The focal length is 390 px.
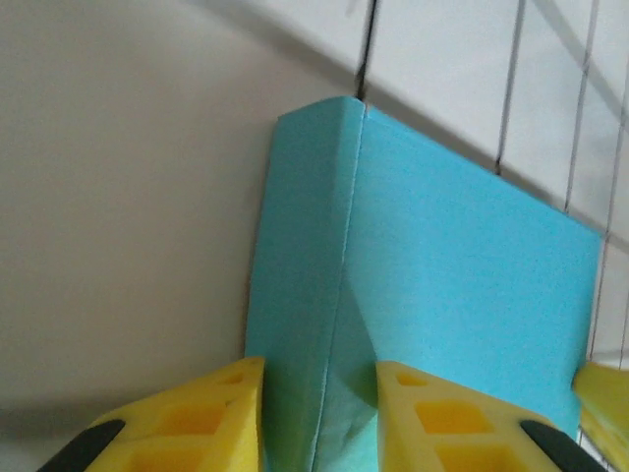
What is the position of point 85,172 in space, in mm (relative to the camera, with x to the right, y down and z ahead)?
(-47, -13, 79)

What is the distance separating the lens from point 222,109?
97 mm

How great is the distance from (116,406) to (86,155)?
55 mm

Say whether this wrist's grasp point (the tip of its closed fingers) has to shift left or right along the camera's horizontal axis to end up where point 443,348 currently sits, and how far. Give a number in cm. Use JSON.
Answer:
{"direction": "right", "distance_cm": 3.7}

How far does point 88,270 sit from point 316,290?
48mm

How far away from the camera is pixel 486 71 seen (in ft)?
0.579

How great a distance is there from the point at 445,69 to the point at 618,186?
0.270 m

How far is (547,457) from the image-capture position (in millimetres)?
54

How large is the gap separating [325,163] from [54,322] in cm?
6.5

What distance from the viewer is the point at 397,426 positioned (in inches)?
2.50

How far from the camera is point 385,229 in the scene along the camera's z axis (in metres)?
0.093

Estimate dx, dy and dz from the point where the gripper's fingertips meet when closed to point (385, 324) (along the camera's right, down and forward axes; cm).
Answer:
(1.6, -1.3, 0.1)

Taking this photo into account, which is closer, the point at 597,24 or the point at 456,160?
the point at 456,160

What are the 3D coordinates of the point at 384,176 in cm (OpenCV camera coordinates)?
(1.7, -1.5, 9.2)

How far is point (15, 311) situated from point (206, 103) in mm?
60

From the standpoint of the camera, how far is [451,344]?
0.116 m

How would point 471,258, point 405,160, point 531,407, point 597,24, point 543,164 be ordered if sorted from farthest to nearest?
point 597,24 > point 543,164 > point 531,407 > point 471,258 > point 405,160

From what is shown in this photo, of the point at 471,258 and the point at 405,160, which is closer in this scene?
the point at 405,160

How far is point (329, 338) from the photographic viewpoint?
8.3cm

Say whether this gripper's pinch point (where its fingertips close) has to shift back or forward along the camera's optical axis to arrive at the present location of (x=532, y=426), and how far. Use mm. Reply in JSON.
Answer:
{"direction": "back", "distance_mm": 32}

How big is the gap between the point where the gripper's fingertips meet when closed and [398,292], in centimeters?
2.9

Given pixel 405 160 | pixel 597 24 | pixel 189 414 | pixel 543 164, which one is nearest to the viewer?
pixel 189 414

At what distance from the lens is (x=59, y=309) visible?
78mm

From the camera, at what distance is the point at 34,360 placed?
0.248 feet

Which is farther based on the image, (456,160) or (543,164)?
(543,164)

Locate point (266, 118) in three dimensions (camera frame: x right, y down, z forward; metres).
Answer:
(-0.012, -0.032, 0.105)

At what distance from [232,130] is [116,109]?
0.090 ft
